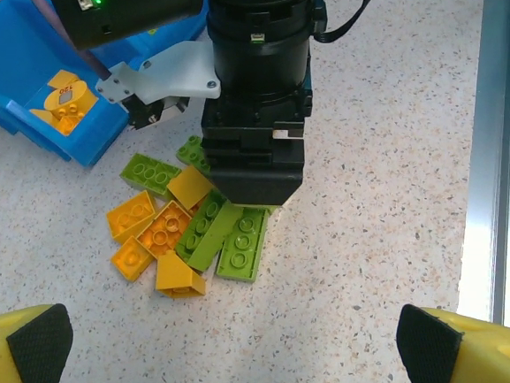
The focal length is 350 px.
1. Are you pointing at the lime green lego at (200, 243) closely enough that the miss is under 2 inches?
no
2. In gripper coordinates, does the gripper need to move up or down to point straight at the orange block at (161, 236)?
down
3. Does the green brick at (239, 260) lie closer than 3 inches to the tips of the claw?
no
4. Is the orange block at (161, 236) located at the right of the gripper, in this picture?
no
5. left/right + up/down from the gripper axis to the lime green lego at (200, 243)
left 1.1 inches and down 3.4 inches
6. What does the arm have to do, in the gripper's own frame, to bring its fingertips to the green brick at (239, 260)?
right 0.2 inches, down 4.1 inches and forward 6.5 inches
